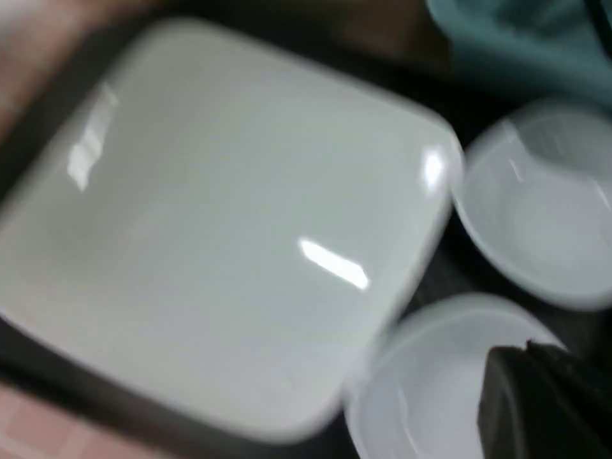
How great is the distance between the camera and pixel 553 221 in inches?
14.84

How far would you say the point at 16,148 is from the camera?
1.312 feet

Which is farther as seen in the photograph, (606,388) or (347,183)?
(347,183)

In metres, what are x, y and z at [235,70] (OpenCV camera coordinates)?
(-0.050, -0.114, 0.417)

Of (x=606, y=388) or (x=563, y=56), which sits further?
(x=563, y=56)

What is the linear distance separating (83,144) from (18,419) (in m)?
0.18

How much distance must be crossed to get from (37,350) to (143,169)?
13.2 cm

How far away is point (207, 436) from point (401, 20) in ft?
1.05

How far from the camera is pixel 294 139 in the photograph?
0.40m

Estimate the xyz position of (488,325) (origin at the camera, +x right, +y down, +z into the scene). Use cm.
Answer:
(10.7, 5.6, 33.7)

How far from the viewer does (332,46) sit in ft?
1.38

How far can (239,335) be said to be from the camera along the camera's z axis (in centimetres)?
35.4

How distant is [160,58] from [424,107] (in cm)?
19.2

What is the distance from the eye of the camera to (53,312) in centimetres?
36.1

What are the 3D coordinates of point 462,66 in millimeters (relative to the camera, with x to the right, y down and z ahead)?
(101, -105, 376)

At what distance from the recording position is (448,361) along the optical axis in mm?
344

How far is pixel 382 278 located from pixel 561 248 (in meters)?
0.12

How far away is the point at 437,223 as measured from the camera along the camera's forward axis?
37.3 centimetres

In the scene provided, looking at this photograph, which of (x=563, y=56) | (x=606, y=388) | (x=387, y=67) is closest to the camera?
(x=606, y=388)

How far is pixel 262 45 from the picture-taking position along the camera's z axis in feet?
1.39

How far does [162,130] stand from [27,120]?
9.5cm

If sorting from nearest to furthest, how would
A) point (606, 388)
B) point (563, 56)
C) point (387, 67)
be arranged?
point (606, 388) < point (563, 56) < point (387, 67)
